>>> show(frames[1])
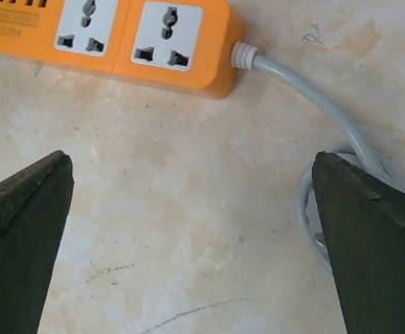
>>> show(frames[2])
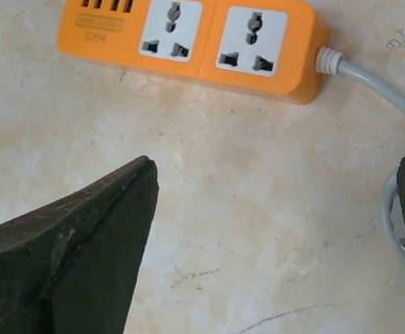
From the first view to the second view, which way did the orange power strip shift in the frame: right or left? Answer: right
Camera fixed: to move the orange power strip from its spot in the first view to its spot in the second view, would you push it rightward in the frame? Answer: yes
